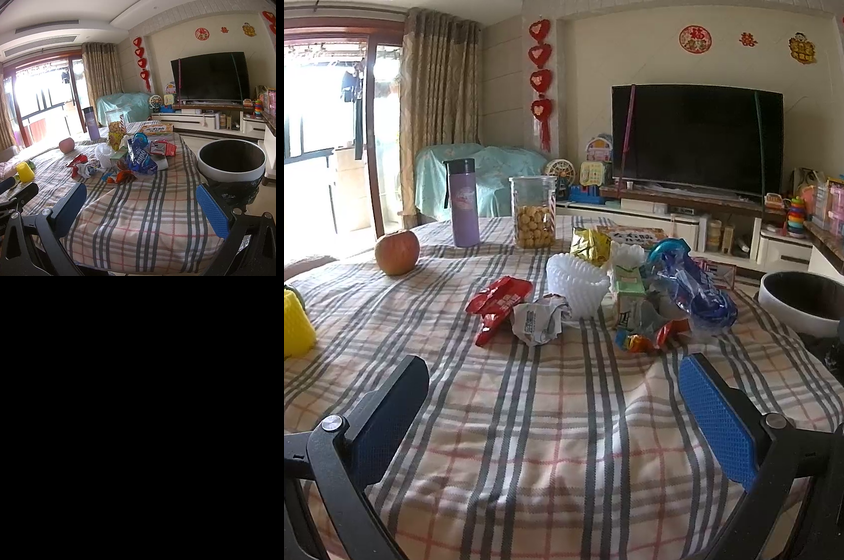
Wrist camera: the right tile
Q: Guess how far the plaid-covered table at column 551, row 451 is from the lens. Report lengths in inches. Use a full sentence.
A: The plaid-covered table at column 551, row 451 has a depth from the camera of 7.8 inches.
Q: How wide do my fingers need to spread to hold the gold packet at column 591, row 247? Report lengths in inches. Use a full sentence.
A: The gold packet at column 591, row 247 has a width of 2.1 inches.
Q: In terms of depth, which comes first from the camera: the gold packet at column 591, row 247 or the blue Oreo bag at column 693, row 292? Use a full sentence.
A: Looking at the gold packet at column 591, row 247 and the blue Oreo bag at column 693, row 292, what sits nearer the lens is the blue Oreo bag.
